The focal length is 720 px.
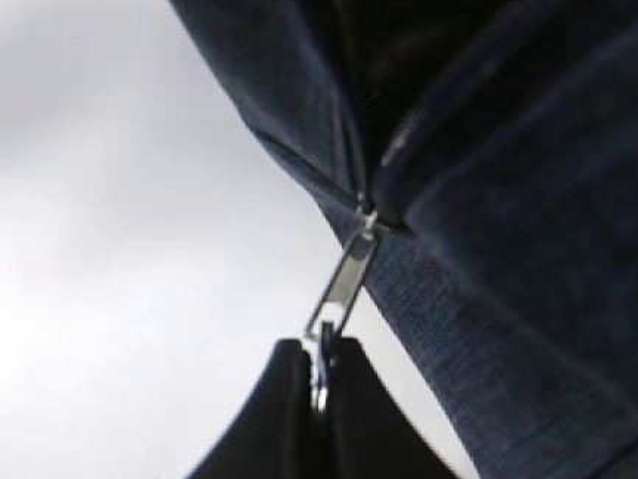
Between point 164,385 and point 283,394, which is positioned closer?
point 283,394

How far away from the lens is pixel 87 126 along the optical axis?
10.10 inches

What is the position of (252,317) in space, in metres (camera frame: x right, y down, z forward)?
(-0.020, 0.024, 0.219)

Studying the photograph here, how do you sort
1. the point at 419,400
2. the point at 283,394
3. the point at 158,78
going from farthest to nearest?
the point at 158,78 > the point at 419,400 > the point at 283,394

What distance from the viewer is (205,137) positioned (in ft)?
0.809

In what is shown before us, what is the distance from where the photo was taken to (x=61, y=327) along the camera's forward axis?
0.229 metres

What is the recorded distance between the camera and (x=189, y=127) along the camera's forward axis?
249mm

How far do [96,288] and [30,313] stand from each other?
23 mm

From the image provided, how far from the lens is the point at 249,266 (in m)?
0.226

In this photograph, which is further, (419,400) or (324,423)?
(419,400)

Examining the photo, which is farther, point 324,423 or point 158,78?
point 158,78

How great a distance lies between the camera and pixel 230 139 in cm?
24.5

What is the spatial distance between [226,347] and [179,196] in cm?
5.5

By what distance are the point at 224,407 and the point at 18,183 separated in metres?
0.111

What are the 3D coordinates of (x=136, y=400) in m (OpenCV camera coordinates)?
(-0.054, 0.048, 0.216)

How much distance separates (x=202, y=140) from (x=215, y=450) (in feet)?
0.571

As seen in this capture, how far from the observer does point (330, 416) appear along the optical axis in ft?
0.309

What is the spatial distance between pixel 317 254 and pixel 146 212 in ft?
0.198

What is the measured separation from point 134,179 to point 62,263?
3.6cm

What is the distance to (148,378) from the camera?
21.8cm

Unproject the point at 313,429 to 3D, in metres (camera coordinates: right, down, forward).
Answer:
(-0.001, 0.026, 0.100)

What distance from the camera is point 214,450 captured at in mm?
85

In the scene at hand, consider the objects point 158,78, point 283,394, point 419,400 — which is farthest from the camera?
point 158,78
